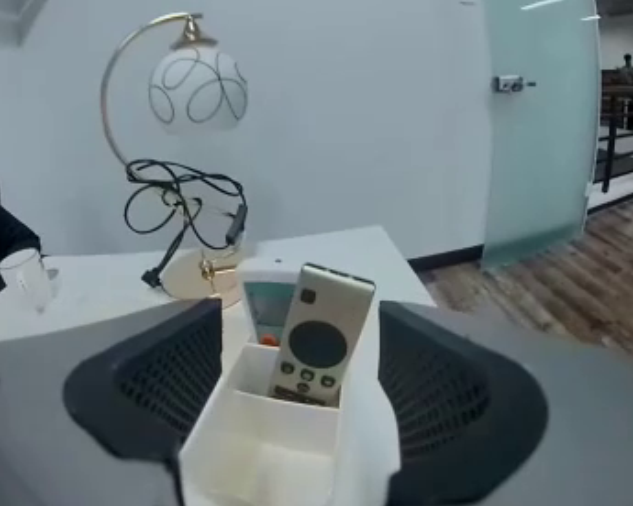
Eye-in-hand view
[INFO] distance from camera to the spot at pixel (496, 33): 91.3 cm
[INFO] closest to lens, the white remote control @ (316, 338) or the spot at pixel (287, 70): the white remote control @ (316, 338)
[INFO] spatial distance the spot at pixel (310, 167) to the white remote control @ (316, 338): 109.6 cm
